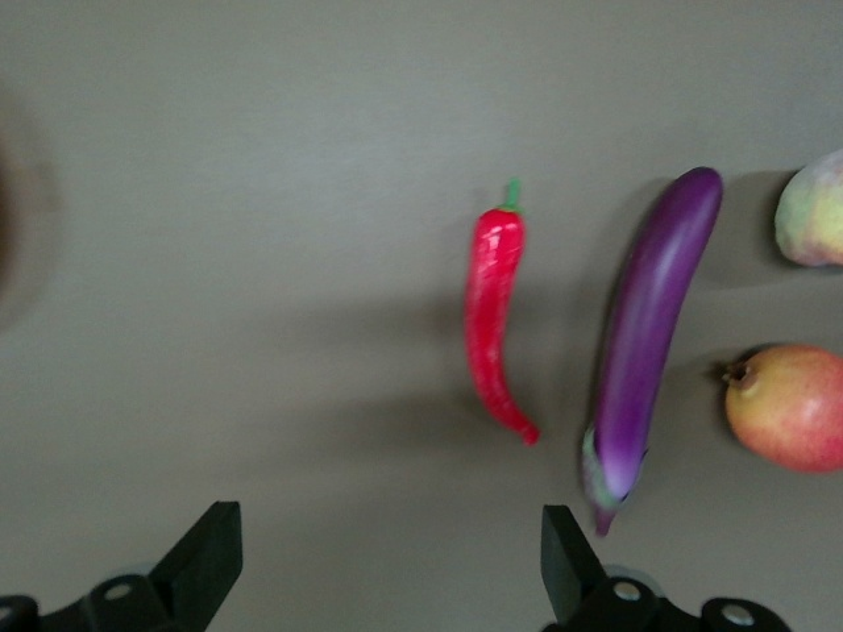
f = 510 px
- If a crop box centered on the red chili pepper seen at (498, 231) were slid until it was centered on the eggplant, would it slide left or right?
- right
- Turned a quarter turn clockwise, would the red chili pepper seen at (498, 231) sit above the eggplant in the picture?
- yes
